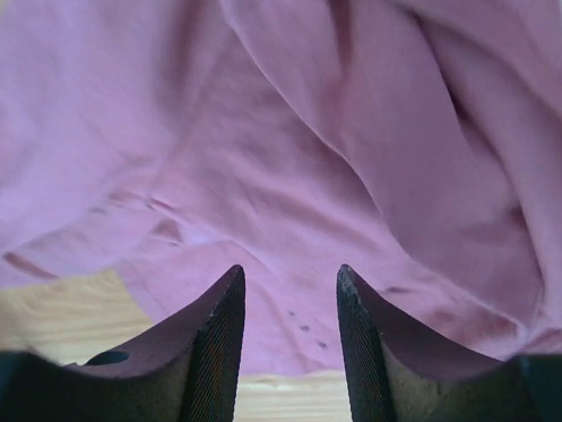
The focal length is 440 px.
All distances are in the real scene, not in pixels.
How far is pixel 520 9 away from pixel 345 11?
0.055 meters

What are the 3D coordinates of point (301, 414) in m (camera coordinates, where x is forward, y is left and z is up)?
(0.317, -0.015, -0.149)

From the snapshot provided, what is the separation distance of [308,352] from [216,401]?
190 mm

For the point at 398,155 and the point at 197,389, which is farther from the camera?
the point at 398,155

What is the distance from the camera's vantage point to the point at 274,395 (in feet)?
1.037

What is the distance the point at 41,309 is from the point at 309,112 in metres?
0.329

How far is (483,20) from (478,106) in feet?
0.086

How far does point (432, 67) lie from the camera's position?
0.138 metres

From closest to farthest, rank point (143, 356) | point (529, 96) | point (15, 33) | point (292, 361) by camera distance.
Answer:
point (143, 356)
point (529, 96)
point (15, 33)
point (292, 361)

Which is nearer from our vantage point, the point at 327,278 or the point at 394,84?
the point at 394,84

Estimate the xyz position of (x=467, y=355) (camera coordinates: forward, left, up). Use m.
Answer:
(0.074, -0.032, -0.025)

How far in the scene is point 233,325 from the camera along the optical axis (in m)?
0.116

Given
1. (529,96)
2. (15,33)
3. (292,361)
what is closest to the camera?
(529,96)

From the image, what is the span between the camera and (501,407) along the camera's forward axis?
3.9 centimetres

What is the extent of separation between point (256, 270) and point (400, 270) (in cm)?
8.4

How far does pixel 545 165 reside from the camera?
0.144 metres

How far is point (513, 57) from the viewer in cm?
13.5

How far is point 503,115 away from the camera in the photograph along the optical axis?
0.139 m

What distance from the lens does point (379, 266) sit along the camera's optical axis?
20.4 centimetres

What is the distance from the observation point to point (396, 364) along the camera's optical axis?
0.222 feet

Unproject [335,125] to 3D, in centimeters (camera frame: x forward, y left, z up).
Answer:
(15.2, -1.9, 3.0)

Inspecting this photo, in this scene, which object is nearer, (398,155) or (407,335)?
(407,335)

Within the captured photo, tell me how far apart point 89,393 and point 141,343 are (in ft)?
0.134
